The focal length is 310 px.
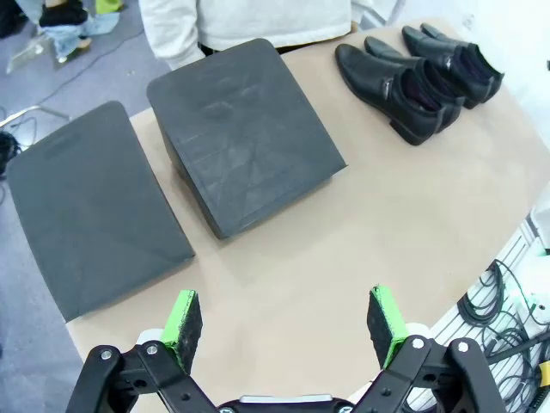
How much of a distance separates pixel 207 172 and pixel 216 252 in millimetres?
125

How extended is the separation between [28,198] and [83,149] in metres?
0.11

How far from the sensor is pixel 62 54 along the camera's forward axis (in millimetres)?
1419

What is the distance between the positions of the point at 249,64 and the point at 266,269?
313mm

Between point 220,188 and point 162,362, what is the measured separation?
33.7 centimetres

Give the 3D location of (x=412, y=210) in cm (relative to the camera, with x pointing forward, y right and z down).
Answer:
(52.2, 24.9, 0.1)

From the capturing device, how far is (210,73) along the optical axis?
0.42 metres

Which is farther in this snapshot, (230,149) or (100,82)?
(100,82)

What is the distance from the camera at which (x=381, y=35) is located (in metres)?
0.66

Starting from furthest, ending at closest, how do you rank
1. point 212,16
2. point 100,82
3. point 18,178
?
point 100,82
point 212,16
point 18,178

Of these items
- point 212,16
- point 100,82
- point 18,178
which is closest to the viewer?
point 18,178

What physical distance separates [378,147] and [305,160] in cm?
18.8

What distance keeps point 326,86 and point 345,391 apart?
552 millimetres

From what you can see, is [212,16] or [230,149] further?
[212,16]

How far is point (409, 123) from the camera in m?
0.52

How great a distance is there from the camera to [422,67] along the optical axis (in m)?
0.52

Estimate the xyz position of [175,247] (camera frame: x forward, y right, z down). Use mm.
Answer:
(389, -129, 49)

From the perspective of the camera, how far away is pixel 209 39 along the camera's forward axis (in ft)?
1.78

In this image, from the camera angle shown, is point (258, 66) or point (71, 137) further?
point (258, 66)

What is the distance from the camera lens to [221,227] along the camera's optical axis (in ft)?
1.34

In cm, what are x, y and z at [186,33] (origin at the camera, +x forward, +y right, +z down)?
(47.9, -15.7, -31.6)

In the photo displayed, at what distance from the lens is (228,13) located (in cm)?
49.0

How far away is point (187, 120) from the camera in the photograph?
409 millimetres
